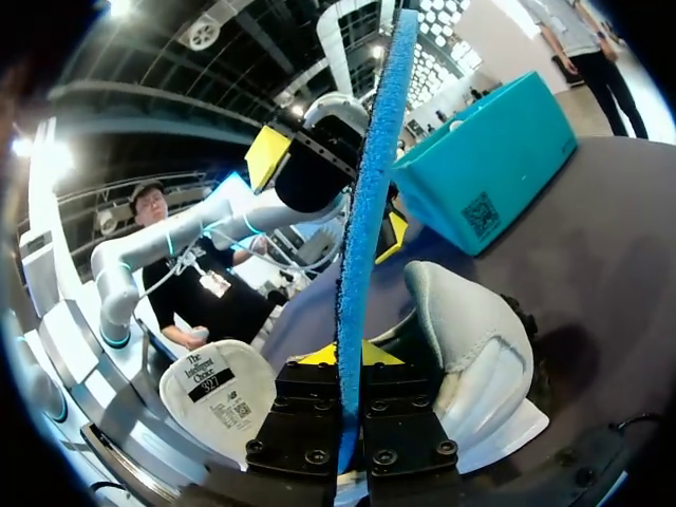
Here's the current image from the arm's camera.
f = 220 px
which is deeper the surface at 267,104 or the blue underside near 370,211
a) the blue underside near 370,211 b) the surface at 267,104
b
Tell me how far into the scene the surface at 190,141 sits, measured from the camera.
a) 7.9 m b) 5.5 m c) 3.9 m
c
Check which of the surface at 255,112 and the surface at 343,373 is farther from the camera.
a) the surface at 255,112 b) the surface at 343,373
a
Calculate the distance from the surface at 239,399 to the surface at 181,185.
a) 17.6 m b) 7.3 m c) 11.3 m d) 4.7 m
b
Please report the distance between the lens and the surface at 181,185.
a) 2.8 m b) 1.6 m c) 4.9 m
c
